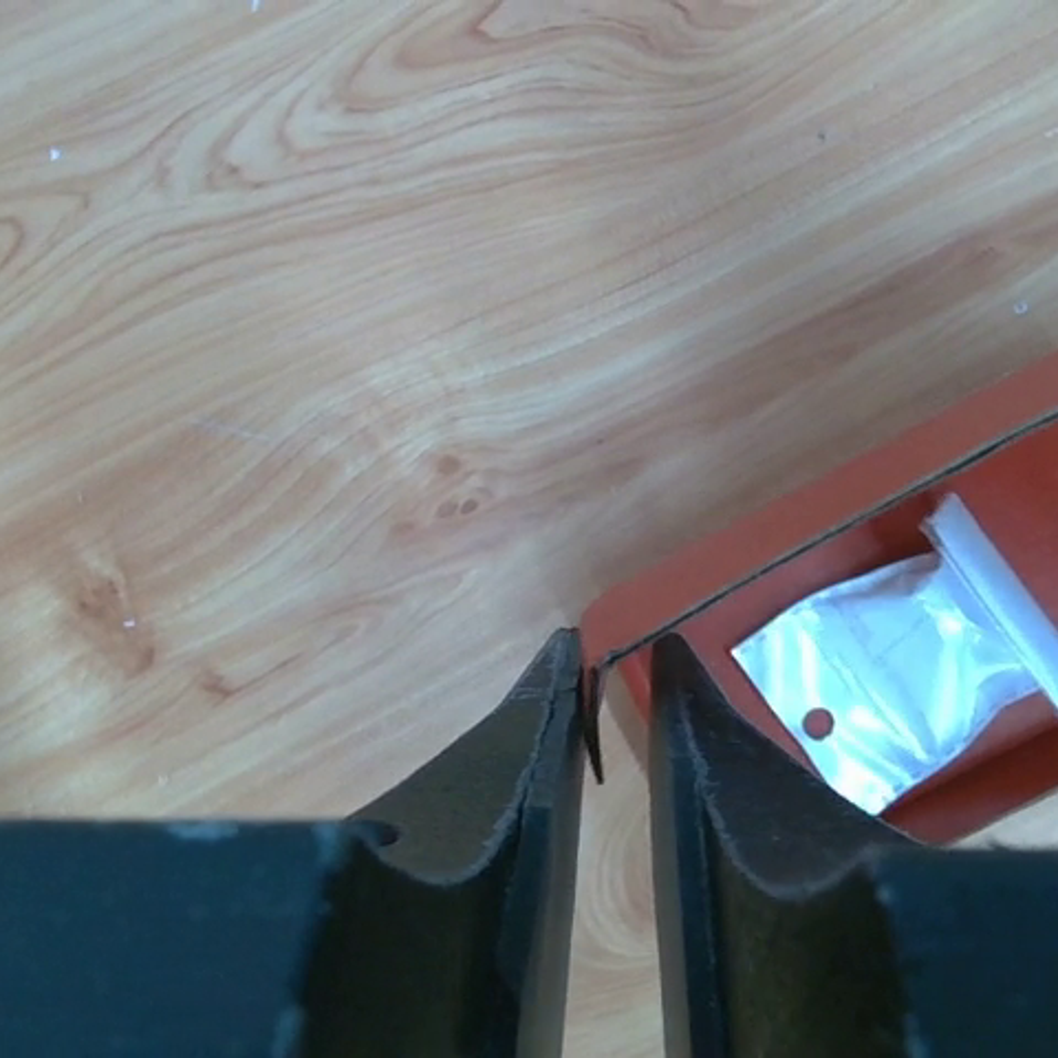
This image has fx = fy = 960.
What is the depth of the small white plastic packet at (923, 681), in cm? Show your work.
Physical size ~ 4.6 cm
Endpoints: (852, 579), (968, 745)
Size in pixels = sqrt((968 - 852)**2 + (745 - 579)**2) = 203 px
Depth = focal length * physical size / size in pixels = 960 * 4.6 / 203 = 21.8 cm
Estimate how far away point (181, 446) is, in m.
0.234
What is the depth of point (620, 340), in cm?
23.3
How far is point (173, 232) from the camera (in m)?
0.236
